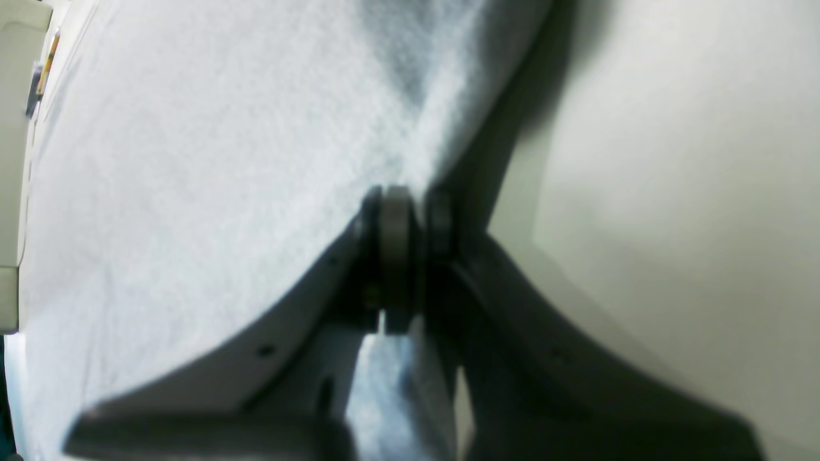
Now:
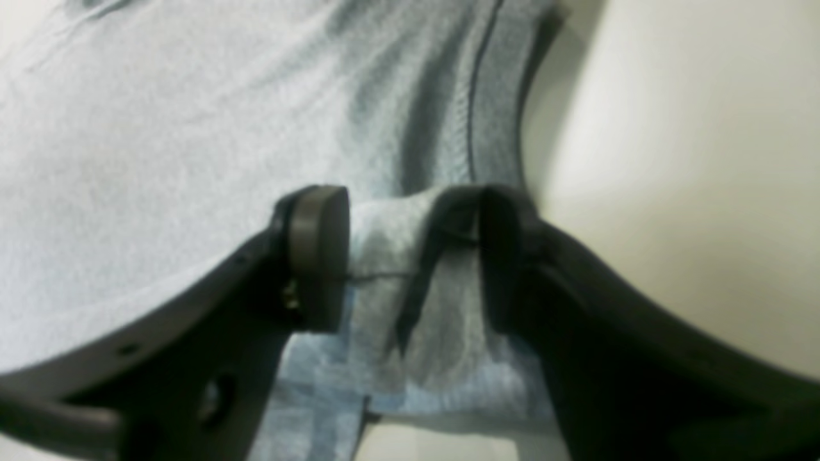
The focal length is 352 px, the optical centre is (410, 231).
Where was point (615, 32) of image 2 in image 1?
out of view
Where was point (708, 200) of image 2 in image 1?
out of view
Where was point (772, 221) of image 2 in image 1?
out of view
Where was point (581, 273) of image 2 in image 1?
on the gripper
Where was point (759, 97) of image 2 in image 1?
out of view
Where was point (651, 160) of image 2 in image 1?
out of view
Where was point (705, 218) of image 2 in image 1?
out of view
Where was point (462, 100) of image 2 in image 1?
out of view
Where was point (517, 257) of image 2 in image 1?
on the gripper
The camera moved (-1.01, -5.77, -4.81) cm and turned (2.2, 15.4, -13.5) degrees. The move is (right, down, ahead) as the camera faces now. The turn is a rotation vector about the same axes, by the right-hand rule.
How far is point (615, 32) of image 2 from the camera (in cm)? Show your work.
In image 1: out of view, so can't triangulate
Depth by eye ≈ 13.9 cm
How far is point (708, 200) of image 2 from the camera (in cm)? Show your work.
In image 1: out of view, so can't triangulate
Depth by eye ≈ 12.1 cm
